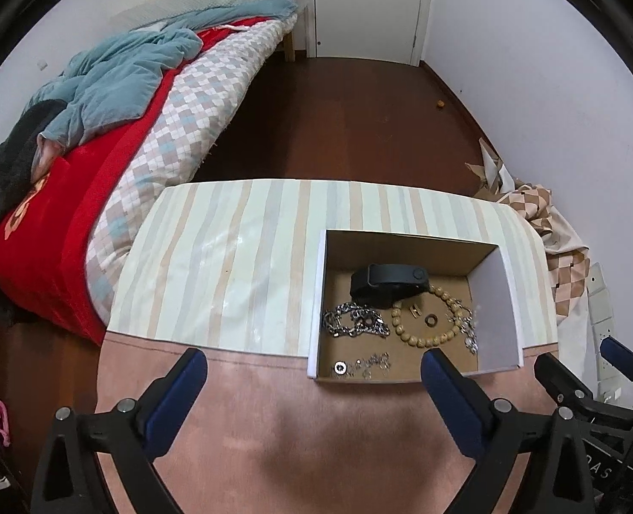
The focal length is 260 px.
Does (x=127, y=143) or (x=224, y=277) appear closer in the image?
(x=224, y=277)

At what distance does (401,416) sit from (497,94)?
1375 millimetres

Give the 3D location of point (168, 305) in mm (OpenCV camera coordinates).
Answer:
(-162, 52, 250)

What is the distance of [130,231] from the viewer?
0.297 meters

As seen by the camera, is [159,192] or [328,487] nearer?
[328,487]

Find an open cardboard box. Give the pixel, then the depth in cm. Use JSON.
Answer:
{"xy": [498, 308], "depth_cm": 19.8}

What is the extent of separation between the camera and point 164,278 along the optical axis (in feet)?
0.873

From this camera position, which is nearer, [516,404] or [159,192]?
[516,404]

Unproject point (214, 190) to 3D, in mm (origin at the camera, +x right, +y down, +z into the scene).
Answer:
(-138, -92, 330)

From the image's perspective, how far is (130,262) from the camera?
0.277 m

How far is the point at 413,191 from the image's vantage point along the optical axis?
324 mm

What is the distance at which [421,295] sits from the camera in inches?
10.01

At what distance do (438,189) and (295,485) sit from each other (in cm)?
102.2

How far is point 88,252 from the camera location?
24.7cm

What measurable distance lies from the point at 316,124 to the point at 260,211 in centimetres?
98.6

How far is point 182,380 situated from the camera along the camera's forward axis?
82mm

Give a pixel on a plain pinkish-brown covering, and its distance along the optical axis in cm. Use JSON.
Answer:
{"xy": [293, 444], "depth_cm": 18.8}

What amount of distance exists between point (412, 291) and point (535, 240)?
0.803 feet

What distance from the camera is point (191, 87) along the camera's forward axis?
47.1 cm

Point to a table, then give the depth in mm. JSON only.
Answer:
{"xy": [234, 257], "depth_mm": 279}
